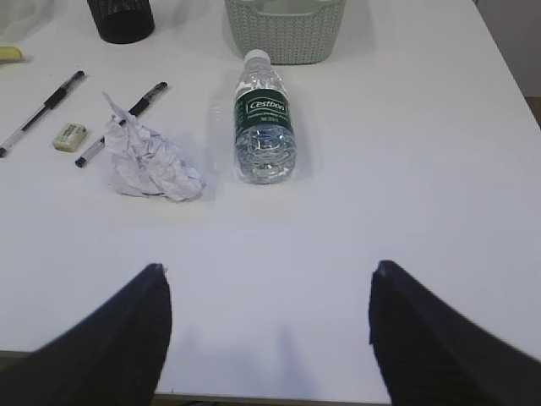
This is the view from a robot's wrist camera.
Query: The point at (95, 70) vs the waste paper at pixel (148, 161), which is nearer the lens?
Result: the waste paper at pixel (148, 161)
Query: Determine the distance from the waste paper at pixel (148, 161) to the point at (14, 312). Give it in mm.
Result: 166 mm
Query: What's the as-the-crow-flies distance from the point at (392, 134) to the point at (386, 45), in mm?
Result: 175 mm
